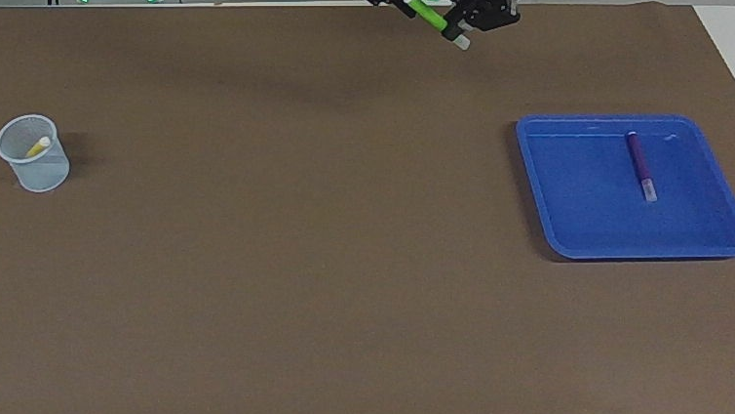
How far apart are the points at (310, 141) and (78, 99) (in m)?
0.433
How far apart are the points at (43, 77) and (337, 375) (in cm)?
74.4
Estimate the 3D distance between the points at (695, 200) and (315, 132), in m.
0.644
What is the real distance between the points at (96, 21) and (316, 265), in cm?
67.0
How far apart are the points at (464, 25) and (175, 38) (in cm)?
60.9
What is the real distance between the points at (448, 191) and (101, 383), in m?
0.598
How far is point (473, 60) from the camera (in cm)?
116.6
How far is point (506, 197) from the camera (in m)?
0.990
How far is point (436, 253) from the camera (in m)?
0.934
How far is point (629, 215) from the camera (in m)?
0.971
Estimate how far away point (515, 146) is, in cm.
103.5
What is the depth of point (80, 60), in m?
1.144
